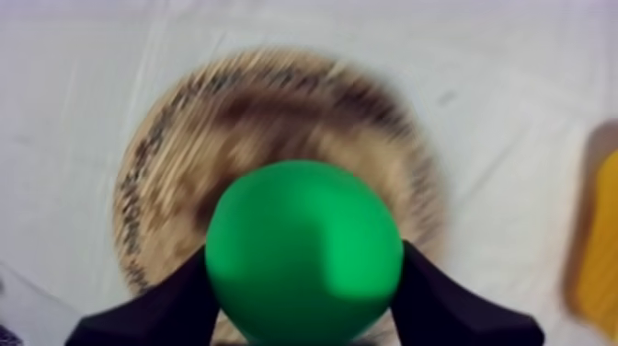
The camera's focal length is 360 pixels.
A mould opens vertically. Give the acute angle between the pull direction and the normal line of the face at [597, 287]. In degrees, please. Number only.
37
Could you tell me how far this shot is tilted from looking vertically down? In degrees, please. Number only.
4
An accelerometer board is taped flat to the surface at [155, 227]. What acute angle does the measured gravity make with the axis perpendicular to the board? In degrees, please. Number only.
6
